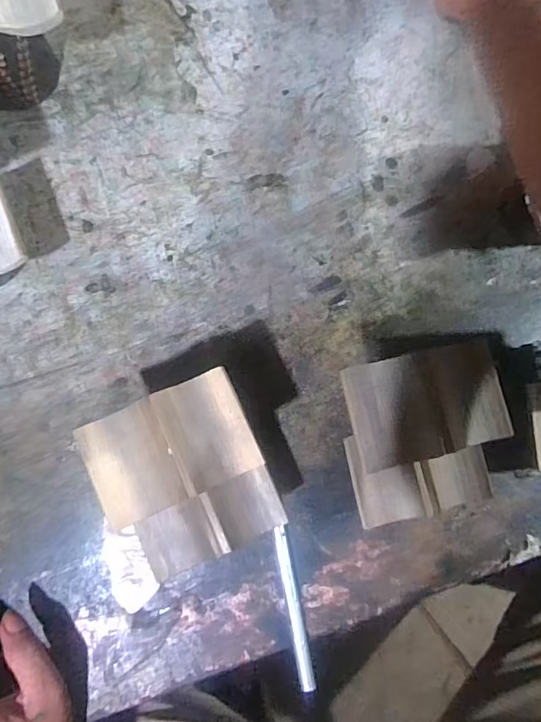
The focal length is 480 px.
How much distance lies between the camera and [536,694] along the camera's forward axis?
0.454 metres

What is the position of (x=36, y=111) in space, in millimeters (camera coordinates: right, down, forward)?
(-226, -240, 460)

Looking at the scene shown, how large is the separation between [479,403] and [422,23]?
1.342ft

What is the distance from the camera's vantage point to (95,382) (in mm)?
431

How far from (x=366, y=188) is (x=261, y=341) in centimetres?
18.4

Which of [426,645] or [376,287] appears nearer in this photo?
[376,287]

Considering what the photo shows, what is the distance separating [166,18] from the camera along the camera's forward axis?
1.573 ft

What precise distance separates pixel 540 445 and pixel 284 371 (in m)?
0.222

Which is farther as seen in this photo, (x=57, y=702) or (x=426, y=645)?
(x=426, y=645)

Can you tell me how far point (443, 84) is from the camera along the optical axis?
1.598ft

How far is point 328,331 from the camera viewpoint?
45.0 centimetres

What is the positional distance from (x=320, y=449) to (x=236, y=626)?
16.5 cm

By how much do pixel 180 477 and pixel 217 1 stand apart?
0.473 meters

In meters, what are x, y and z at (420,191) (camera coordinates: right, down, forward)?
(0.149, -0.168, 0.474)

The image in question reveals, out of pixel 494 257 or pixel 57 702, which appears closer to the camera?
pixel 57 702

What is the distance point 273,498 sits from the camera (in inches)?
14.55

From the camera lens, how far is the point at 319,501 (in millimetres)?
426

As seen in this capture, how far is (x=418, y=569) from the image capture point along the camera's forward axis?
421mm

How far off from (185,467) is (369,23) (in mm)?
479

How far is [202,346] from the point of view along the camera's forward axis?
44.2 centimetres

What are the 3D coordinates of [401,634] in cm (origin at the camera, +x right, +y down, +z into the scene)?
(24.6, 51.2, 89.4)

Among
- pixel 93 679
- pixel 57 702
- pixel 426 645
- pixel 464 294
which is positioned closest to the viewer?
pixel 57 702

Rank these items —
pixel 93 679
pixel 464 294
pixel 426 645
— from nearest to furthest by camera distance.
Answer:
pixel 93 679 < pixel 464 294 < pixel 426 645
